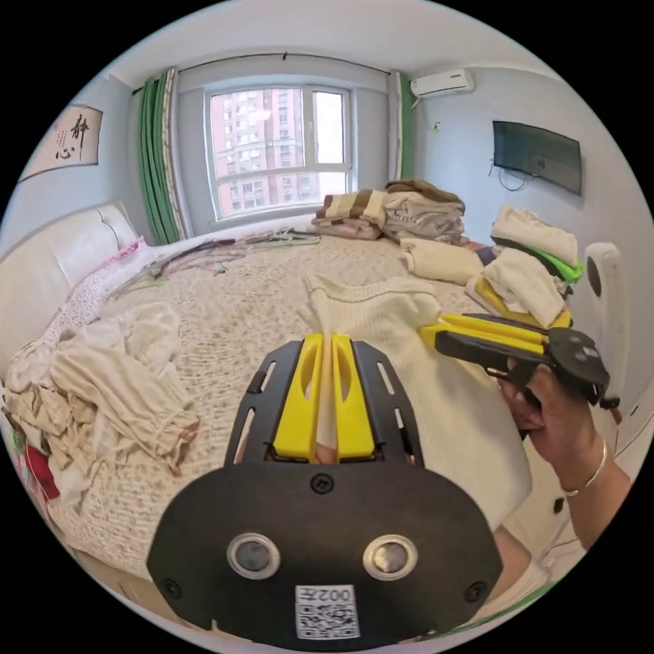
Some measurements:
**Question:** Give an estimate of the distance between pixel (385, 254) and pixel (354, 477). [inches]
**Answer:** 29.9 inches

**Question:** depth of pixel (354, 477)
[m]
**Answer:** 0.047 metres

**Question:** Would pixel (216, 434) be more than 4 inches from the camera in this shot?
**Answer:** yep

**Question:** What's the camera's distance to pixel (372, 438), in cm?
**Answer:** 6.4 centimetres

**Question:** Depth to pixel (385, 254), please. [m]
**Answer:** 0.690 metres

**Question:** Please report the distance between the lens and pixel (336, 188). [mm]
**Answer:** 2191 millimetres

